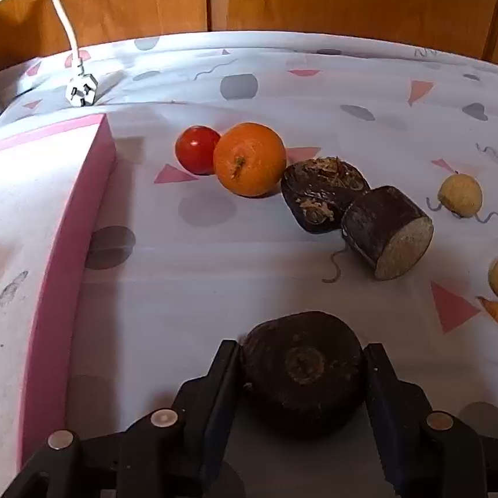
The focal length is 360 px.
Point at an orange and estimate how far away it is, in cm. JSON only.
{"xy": [250, 156], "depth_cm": 17.3}
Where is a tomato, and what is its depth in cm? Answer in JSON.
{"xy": [195, 146], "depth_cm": 18.8}
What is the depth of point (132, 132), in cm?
23.2
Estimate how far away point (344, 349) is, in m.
0.108
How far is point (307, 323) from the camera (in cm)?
11.5
